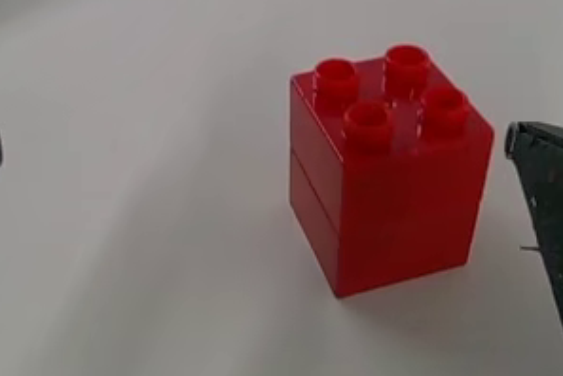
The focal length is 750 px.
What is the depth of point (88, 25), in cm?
24.9
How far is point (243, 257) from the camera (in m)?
0.17
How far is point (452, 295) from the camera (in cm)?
15.5
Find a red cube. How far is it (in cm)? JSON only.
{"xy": [391, 147], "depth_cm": 14.1}
